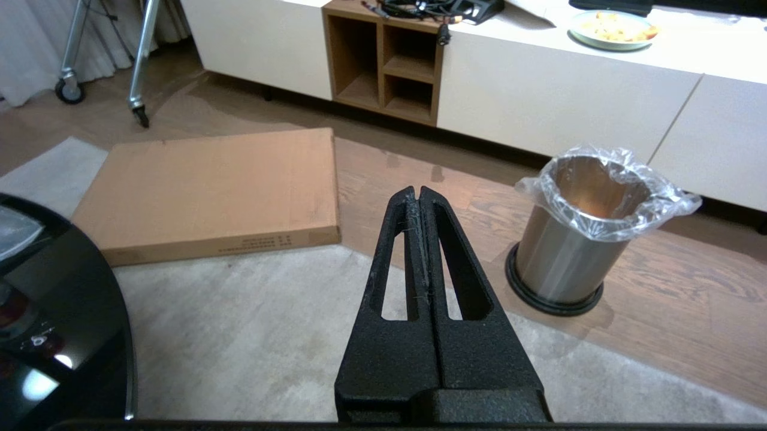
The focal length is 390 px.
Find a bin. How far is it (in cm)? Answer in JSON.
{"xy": [584, 234], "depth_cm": 66.2}
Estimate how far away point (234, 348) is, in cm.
86.4
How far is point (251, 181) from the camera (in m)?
1.134
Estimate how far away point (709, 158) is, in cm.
92.9
